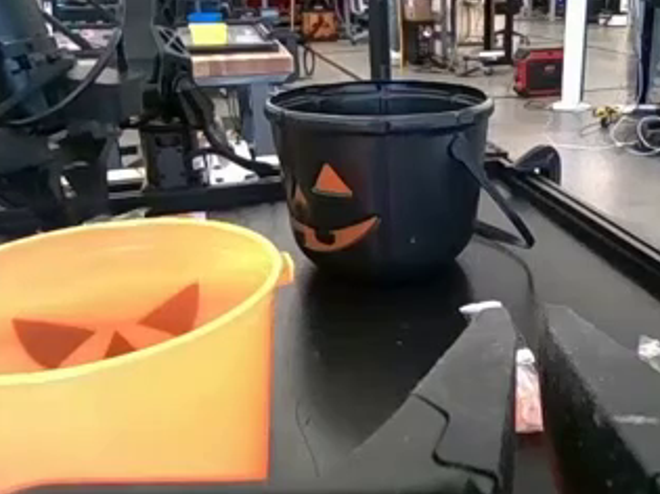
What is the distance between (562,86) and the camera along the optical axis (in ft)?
14.572

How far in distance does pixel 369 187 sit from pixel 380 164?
19 mm

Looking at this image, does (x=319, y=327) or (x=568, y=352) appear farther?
(x=319, y=327)

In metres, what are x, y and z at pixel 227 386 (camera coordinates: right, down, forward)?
(-0.036, 0.051, 0.264)

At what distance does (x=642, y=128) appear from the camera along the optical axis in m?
3.667

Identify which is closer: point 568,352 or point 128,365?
point 568,352

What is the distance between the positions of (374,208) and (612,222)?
0.783ft

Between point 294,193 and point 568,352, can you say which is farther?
point 294,193

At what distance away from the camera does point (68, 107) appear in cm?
54.2

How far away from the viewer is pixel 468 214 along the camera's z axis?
519mm

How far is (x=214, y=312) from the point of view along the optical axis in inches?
14.14

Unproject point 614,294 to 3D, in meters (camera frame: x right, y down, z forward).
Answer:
(0.211, 0.036, 0.480)

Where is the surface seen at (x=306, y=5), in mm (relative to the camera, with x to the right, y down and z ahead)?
(-150, -1745, 4984)

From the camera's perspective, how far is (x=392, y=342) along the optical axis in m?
0.448

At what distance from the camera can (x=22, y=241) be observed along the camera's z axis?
0.340 meters

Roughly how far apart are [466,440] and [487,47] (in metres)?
5.632

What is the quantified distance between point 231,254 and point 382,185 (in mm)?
164

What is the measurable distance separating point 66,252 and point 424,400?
0.309 metres

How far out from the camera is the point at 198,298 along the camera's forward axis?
1.184 feet

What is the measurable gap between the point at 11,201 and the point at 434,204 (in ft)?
1.103

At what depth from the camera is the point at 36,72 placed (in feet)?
1.727

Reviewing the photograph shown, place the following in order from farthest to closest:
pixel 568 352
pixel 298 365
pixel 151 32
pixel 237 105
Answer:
pixel 237 105, pixel 151 32, pixel 298 365, pixel 568 352

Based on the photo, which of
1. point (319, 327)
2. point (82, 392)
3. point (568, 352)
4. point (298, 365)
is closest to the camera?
point (568, 352)
